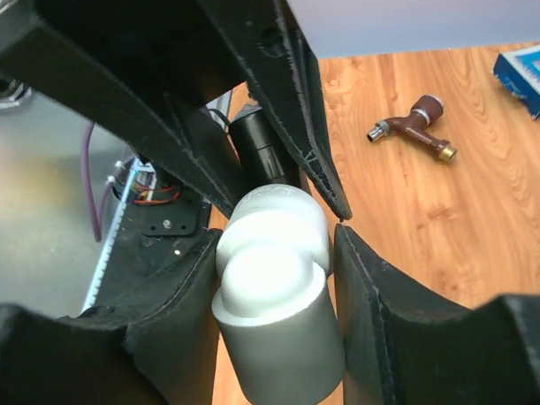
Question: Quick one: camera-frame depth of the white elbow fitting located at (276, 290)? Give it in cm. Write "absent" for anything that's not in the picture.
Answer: approximately 9.6 cm

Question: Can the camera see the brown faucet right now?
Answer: yes

